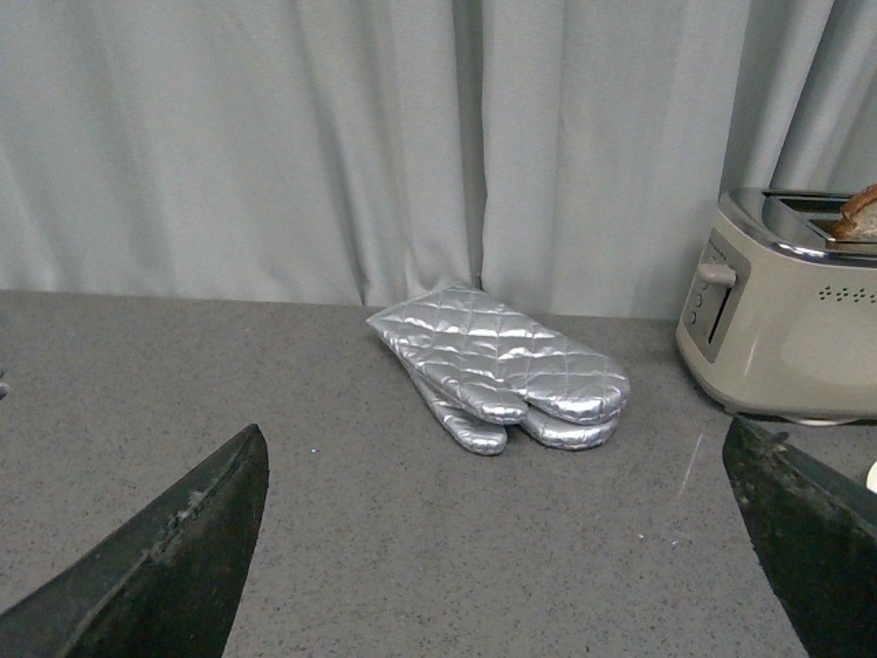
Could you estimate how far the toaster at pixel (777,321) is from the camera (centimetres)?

About 47.5 cm

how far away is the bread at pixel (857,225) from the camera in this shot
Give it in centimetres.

About 46.6 cm

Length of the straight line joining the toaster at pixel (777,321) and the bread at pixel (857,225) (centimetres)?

About 10.4 cm

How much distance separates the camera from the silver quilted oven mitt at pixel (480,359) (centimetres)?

About 56.0 cm

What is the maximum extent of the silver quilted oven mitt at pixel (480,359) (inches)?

About 11.0 in

